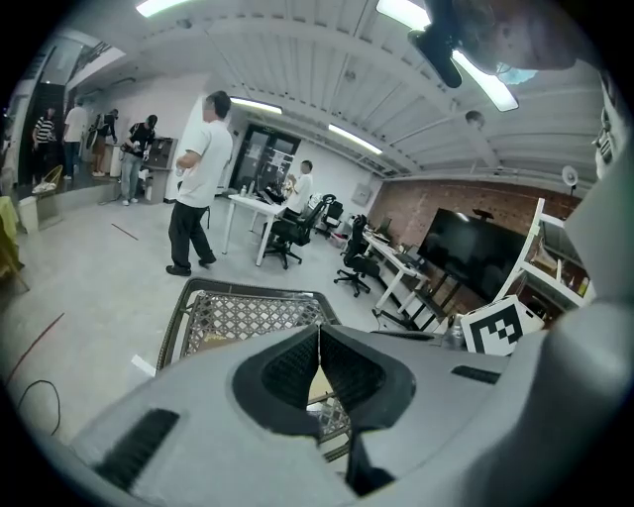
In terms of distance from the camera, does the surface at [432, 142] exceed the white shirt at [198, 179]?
Yes
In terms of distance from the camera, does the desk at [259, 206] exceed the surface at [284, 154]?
No
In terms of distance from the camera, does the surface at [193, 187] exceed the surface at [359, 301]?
No
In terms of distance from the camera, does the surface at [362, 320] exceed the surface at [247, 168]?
No
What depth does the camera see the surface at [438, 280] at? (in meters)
Around 1.85 m
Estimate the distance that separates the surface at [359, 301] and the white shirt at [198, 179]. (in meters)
Around 2.33 m
